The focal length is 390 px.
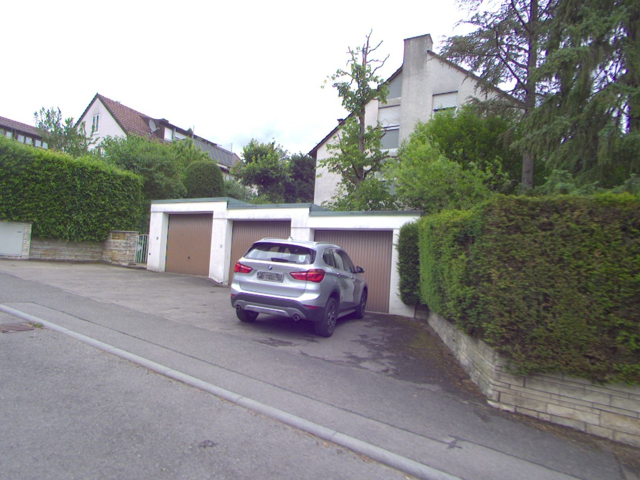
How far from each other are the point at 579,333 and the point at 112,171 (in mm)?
16444

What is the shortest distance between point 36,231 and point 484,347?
14578 millimetres

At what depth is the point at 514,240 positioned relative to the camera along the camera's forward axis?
4288mm

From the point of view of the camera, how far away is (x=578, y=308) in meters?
3.96

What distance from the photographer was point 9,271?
9.98m

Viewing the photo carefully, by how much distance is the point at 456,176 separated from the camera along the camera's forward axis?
10207mm

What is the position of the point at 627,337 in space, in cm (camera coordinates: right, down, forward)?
(284, 87, 381)

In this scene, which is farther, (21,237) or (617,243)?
(21,237)

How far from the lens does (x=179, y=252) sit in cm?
1421

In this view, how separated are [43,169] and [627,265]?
51.4 feet

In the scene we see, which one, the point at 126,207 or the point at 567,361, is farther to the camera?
the point at 126,207

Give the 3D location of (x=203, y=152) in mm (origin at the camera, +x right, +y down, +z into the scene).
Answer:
(-8189, -5883, 27295)

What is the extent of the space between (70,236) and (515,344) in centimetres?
1517

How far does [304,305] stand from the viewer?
6.30 m

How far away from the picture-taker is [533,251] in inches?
164

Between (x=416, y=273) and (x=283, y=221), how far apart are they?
458 cm

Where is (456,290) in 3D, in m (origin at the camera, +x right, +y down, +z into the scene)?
(1.86, 0.67, 5.51)

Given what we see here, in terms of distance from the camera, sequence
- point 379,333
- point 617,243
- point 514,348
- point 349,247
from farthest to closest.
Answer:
point 349,247
point 379,333
point 514,348
point 617,243

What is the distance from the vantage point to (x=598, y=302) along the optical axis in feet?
12.8

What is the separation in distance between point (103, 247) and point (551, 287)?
1616 cm

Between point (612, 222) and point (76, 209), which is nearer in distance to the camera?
point (612, 222)

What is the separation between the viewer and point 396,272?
10283mm

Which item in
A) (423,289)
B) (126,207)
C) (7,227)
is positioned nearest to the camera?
(423,289)
